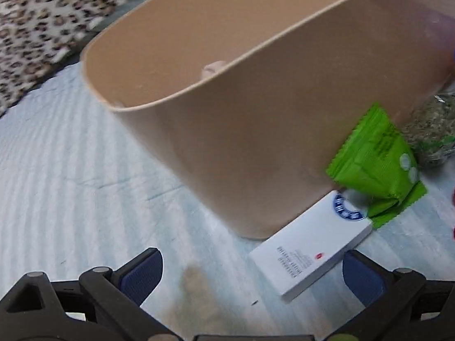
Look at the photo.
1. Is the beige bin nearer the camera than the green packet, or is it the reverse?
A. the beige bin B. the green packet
A.
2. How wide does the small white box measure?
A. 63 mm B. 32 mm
B.
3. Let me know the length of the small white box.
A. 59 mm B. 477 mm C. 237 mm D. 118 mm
A.
